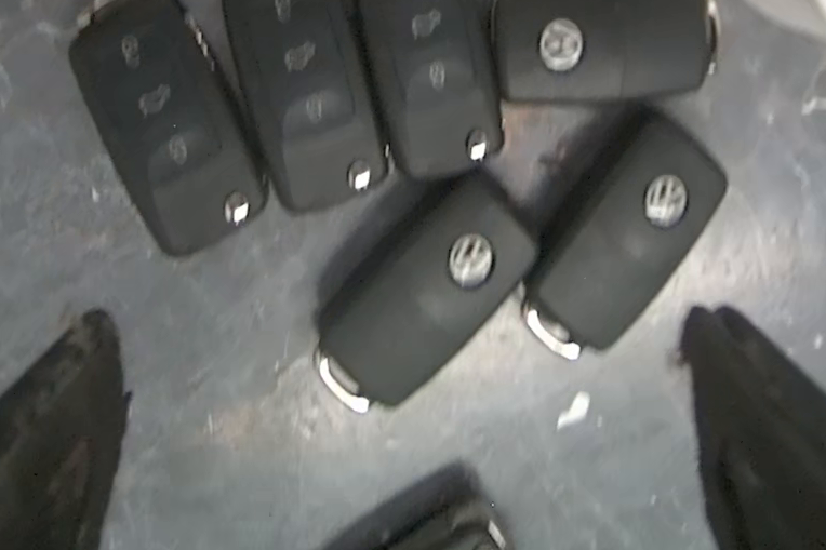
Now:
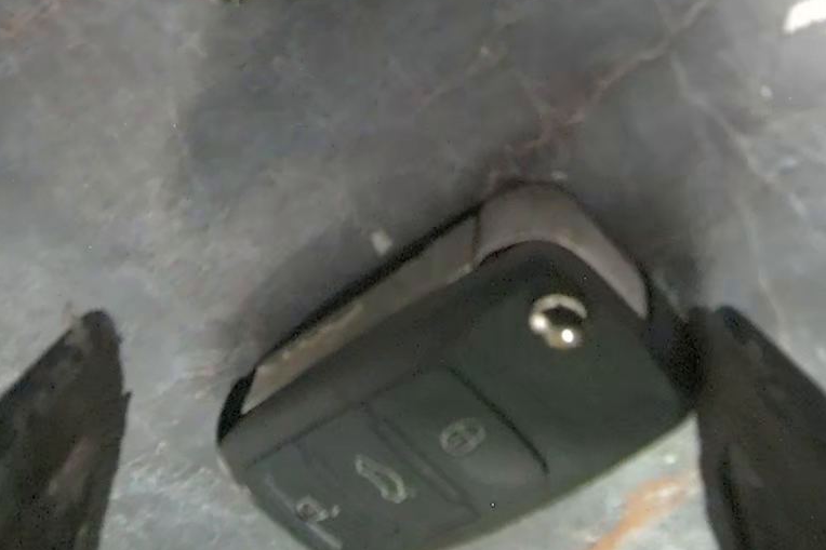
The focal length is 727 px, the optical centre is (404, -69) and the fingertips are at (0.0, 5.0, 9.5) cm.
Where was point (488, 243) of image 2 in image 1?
[451, 525]
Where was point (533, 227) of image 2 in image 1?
[468, 516]
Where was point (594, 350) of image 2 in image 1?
out of view
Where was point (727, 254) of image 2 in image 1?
[537, 539]
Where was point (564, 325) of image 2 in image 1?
out of view
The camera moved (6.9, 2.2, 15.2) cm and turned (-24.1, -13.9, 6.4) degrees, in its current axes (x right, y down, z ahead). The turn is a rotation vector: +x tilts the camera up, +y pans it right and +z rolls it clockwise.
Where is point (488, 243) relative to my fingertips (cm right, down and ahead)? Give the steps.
Same point in image 1: (451, 525)
Lens distortion: small
Without the rotation = (451, 525) rotated by (24.1, 13.9, -6.4) degrees = (649, 128)
Shift in x = 649 - 488 = 161 px
Pixels from centre = 649 - 404 = 245 px
Depth = (focal length * move right - pixels from centre * move ahead) / shift = (727 * 6.9 - 245 * 15.2) / 161 = (5016.3 - 3724) / 161 = 1292.3 / 161 = 8.0 cm
Right of the camera ~ 0.9 cm
Down from the camera ~ 3.2 cm
Offset = (right, down, depth) - fingertips = (0.9, 3.2, 8.0) - (0.0, 5.0, 9.5) = (0.9, -1.8, -1.5) cm
Between the fingers? no
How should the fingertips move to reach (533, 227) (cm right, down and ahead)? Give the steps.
Same point in image 1: (468, 516)
Lens distortion: small
Without the rotation = (468, 516) rotated by (24.1, 13.9, -6.4) degrees = (664, 122)
Shift in x = 664 - 533 = 131 px
Pixels from centre = 664 - 404 = 260 px
Depth = (focal length * move right - pixels from centre * move ahead) / shift = (727 * 6.9 - 260 * 15.2) / 131 = (5016.3 - 3952) / 131 = 1064.3 / 131 = 8.1 cm
Right of the camera ~ 1.5 cm
Down from the camera ~ 3.1 cm
Offset = (right, down, depth) - fingertips = (1.5, 3.1, 8.1) - (0.0, 5.0, 9.5) = (1.5, -1.9, -1.4) cm
Between the fingers? no
